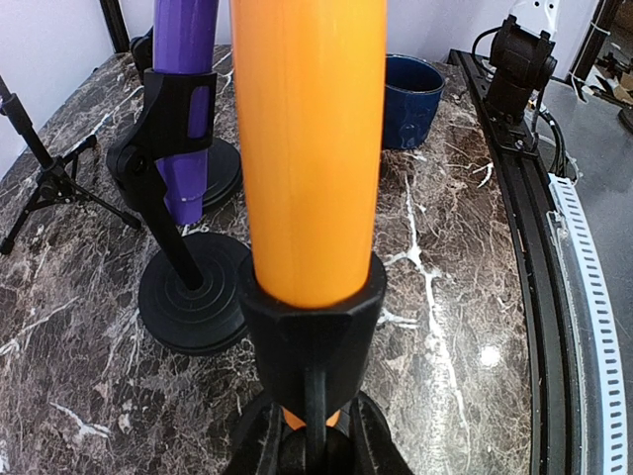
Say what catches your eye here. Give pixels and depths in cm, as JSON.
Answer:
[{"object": "clip", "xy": [312, 317], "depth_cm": 7.9}, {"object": "purple microphone", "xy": [185, 35], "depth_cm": 13.8}]

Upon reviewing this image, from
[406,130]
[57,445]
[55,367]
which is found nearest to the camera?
[57,445]

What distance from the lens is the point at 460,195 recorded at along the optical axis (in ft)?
1.13

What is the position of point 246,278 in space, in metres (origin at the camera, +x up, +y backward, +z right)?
(-0.011, -0.090, -0.017)

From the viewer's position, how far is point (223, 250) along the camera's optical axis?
287 millimetres

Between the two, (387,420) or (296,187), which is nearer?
(296,187)

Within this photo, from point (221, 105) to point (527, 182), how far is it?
41.8 cm

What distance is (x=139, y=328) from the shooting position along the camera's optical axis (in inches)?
10.30

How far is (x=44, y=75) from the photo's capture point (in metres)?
0.44

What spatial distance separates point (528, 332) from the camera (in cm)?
25.6

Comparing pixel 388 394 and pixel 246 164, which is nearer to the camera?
pixel 246 164

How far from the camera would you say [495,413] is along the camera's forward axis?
0.22 m

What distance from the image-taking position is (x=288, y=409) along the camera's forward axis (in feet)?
0.30

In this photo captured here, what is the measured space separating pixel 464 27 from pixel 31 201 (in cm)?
74.8

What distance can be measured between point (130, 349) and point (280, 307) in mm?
234

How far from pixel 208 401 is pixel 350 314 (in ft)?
0.67

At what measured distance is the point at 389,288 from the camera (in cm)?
28.5

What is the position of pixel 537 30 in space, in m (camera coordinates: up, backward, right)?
(0.253, -0.291, 0.278)
